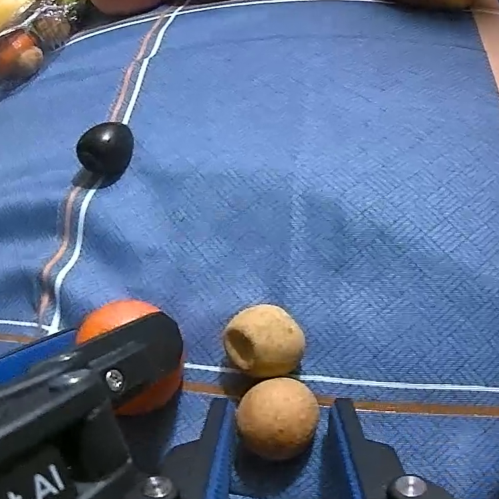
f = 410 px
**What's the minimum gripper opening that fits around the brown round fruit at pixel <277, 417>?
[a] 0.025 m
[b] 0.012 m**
[a]

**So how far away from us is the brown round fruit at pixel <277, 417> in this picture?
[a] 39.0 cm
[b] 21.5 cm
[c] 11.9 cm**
[c]

